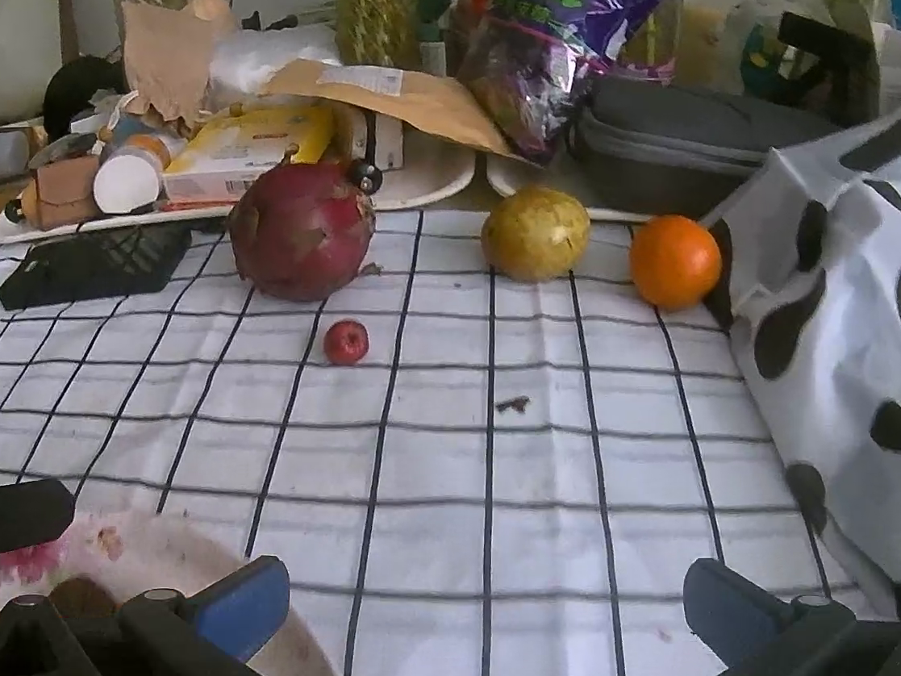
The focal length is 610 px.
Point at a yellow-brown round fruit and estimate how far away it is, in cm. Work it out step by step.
Pixel: (538, 231)
Edges: (486, 218), (583, 251)
Size in pixels = √((583 − 486)² + (251 − 218)²) = 102 px
Actual size ≈ 5.5 cm
Distance from the camera = focal length × actual size / size in pixels = 610 × 5.5 / 102 = 32.9 cm
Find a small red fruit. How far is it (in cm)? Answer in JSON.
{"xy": [345, 344], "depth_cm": 28.0}
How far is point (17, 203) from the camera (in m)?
0.40
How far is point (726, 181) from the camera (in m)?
0.33
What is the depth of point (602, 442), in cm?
25.9
